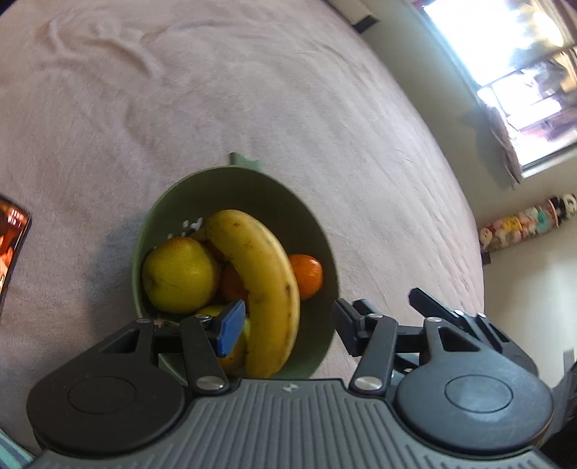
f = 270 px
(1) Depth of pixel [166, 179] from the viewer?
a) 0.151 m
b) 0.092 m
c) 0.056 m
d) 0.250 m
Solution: d)
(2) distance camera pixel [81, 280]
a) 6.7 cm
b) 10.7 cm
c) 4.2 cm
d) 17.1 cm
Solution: d)
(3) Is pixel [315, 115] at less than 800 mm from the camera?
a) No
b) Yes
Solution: b)
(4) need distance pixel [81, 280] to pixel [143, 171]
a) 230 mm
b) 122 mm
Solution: b)
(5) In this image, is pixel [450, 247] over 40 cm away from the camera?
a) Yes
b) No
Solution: a)
